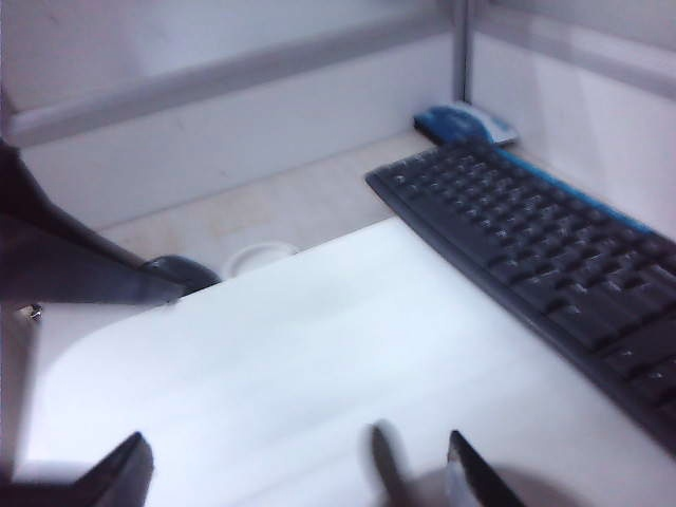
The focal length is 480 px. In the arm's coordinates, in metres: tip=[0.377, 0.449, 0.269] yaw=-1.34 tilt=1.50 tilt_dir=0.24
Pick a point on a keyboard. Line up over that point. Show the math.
Keyboard: pixel (576, 268)
Spot straight below the gripper: below the image
Gap right in the image ≈ 0.158 m
Gap up in the image ≈ 0.225 m
Image right, in the arm's axes = (cos(yaw), sin(yaw)) = (cos(-1.34), sin(-1.34)) = (0.229, -0.973)
Image up, in the arm's axes = (-sin(yaw), cos(yaw)) = (0.973, 0.229)
Move = gap right * image right + gap up * image up = 0.158 * (0.229, -0.973) + 0.225 * (0.973, 0.229) = (0.255, -0.102) m
New position = tip + move = (0.377, 0.449) + (0.255, -0.102) = (0.632, 0.347) m
Length of the move = sqrt(0.255^2 + (-0.102)^2) = 0.275 m
Lined up already (within 0.02 m)? 0.275 >= 0.02, so no
